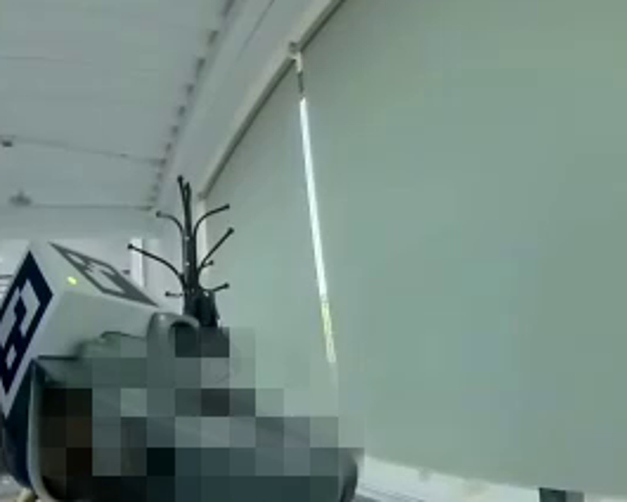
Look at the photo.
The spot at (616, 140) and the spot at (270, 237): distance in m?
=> roughly 1.57 m
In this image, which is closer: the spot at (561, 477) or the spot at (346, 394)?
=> the spot at (561, 477)
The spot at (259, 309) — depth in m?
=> roughly 2.00 m
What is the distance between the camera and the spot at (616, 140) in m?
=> roughly 0.57 m
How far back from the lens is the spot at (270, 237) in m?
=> roughly 1.91 m
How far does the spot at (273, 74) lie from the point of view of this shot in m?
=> roughly 1.95 m
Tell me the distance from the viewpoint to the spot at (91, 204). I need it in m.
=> roughly 3.53 m
